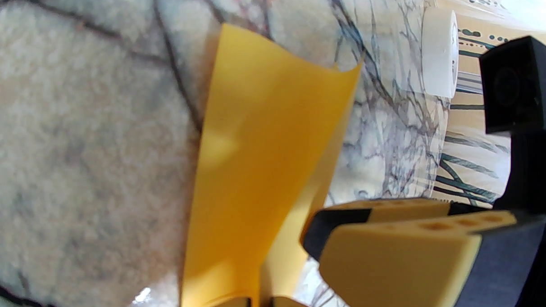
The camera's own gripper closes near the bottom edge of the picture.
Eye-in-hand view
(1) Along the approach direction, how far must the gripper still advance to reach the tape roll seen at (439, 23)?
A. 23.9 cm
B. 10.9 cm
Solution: A. 23.9 cm
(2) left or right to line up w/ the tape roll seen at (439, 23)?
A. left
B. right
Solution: B. right
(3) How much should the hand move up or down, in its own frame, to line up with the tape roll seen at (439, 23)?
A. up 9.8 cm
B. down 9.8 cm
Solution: A. up 9.8 cm
